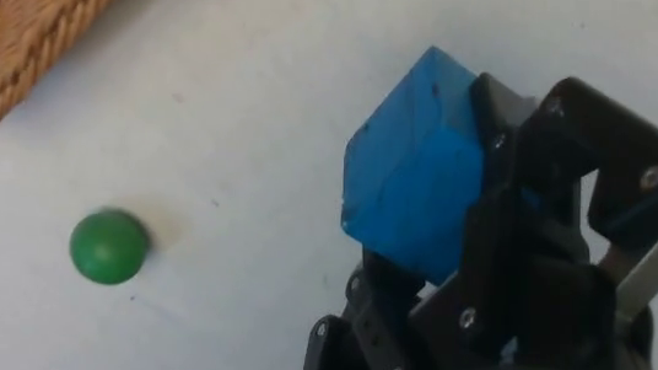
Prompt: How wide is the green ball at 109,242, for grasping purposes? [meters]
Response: Approximately 0.043 m.

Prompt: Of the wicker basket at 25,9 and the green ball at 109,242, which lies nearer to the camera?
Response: The wicker basket.

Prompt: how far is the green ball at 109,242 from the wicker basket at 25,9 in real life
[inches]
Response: Approximately 5.5 in.

